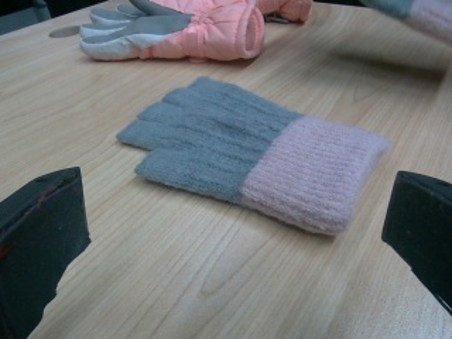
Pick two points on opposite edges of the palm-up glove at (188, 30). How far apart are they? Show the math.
True size ≈ 20.0 cm
Edge pixels: (81, 30), (262, 30)
Apparent size = 262 - 81 = 181 px
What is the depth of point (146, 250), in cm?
14.8
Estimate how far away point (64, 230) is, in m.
0.08
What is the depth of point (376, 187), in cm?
16.7
